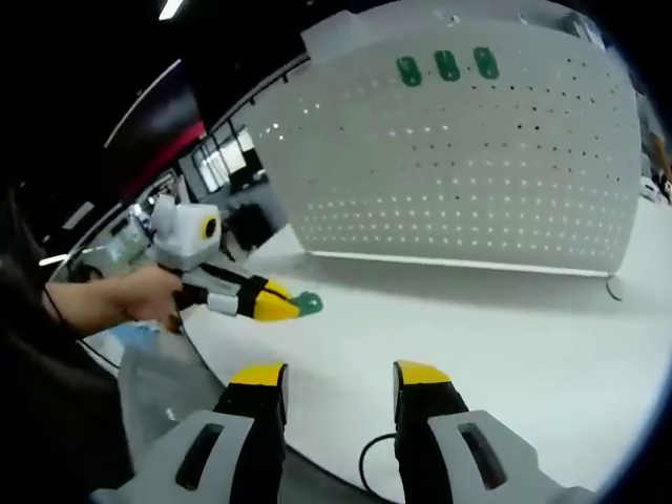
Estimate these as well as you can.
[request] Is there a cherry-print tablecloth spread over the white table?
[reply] No, the white table has no cherry-print tablecloth on it.
[request] Distance from the pegboard at (473, 158) to the spot at (308, 303)? Give it in cm.
[reply] Around 27.6 centimetres.
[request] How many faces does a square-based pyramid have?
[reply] Five
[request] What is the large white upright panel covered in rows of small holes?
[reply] A pegboard
[request] How far into the scene is the spot at (308, 303), counting from the camera? Give it in cm.
[reply] The depth is 23.2 centimetres.
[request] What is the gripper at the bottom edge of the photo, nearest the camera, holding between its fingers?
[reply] Nothing
[request] How far away does the pegboard at (473, 158) sit from the point where this was shot? Give it in cm.
[reply] Around 23.2 centimetres.
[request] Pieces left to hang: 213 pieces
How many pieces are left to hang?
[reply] 213 pieces
